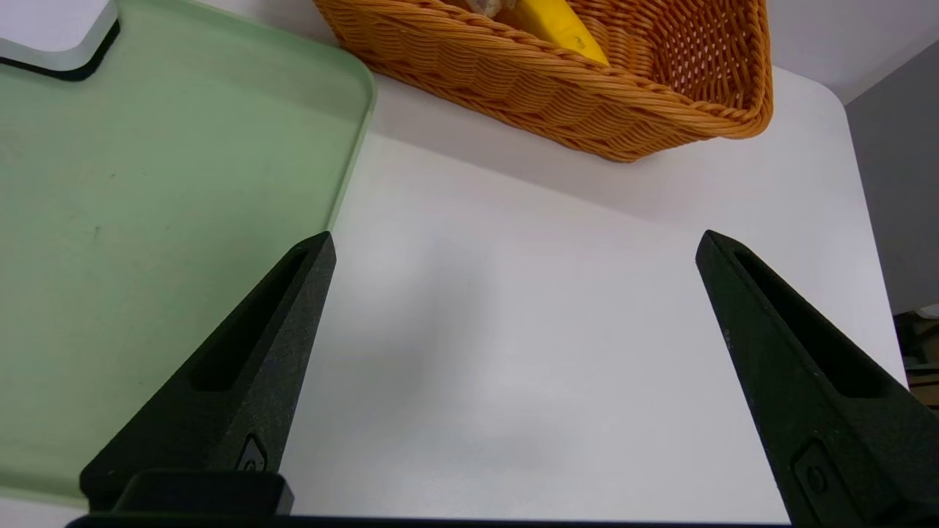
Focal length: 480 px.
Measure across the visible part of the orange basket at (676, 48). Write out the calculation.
True size ≈ 22.4 cm
Opposite edges: (402, 80), (771, 80)
Size in the image = 771 - 402 = 369 px
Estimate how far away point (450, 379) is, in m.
0.250
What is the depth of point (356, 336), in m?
0.247
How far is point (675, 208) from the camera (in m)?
0.338
